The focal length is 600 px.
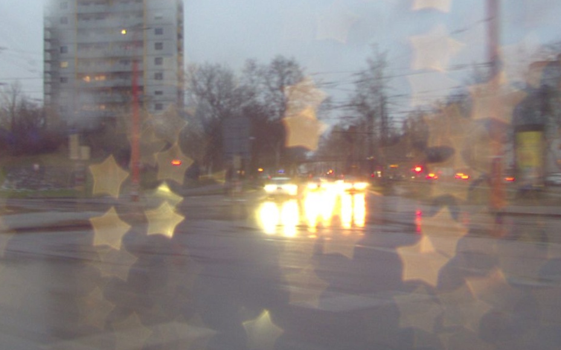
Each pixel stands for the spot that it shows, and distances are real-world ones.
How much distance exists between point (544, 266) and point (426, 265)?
1613mm

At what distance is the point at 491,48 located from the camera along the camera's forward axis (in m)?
31.1

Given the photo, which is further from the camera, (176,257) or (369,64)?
(369,64)

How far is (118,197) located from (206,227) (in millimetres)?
44450

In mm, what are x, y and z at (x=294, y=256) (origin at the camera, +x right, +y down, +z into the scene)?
(210, 1413, 11052)

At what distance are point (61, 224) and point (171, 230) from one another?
214 inches

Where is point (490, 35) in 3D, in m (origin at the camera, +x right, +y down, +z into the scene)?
(9.67, -6.42, 31.05)

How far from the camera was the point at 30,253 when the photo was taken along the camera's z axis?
37.3 ft

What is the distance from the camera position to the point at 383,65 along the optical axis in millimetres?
59788

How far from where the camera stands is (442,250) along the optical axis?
1211 cm

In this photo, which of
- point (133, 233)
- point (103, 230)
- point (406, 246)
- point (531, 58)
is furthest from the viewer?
point (531, 58)

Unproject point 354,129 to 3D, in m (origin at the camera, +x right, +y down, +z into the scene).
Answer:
(8.76, -5.53, 78.06)

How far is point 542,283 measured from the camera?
8.53m

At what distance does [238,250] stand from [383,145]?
4821cm

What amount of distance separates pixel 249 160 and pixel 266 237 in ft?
117

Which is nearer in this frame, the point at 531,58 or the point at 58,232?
the point at 58,232

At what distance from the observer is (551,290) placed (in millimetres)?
8060

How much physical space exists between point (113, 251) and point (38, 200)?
41725mm

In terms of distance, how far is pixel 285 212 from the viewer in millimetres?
45193

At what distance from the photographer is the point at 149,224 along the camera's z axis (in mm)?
18252

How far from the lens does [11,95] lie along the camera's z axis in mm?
68362

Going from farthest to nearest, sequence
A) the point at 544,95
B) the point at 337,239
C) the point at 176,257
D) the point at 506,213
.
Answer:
the point at 544,95 → the point at 506,213 → the point at 337,239 → the point at 176,257

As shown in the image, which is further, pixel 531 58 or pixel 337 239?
pixel 531 58
